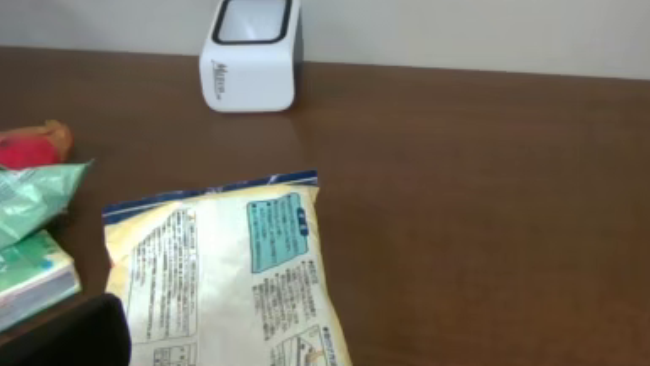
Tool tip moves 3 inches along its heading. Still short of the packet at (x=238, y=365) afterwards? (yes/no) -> Yes.
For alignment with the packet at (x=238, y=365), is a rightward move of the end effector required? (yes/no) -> No.
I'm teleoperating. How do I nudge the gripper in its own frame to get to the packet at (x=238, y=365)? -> 2.9 inches to the left / 5.4 inches down / 4.4 inches forward.
